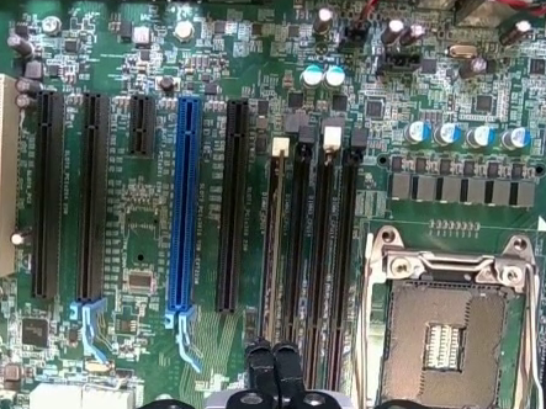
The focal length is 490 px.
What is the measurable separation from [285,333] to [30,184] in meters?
0.131

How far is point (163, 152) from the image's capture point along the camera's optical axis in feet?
0.689

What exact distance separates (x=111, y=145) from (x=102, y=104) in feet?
0.061

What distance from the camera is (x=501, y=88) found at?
0.701ft

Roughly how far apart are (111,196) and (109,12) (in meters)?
0.080

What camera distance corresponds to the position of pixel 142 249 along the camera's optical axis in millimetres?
211

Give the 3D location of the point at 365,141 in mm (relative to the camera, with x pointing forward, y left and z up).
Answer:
(192, -35, 24)

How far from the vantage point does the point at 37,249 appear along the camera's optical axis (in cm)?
20.0

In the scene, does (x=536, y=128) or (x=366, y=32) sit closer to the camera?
(x=366, y=32)

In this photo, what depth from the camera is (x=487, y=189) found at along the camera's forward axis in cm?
21.0

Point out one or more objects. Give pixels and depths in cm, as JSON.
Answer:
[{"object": "empty processor socket", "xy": [445, 335], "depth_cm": 21.4}, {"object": "ram", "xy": [274, 245], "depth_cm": 21.0}]

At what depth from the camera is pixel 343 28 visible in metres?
0.210

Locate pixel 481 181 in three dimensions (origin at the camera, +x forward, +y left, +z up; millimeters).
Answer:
(207, -86, 9)

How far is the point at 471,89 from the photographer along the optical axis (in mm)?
213

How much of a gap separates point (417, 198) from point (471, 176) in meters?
0.027

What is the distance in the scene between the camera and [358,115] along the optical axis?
212 millimetres
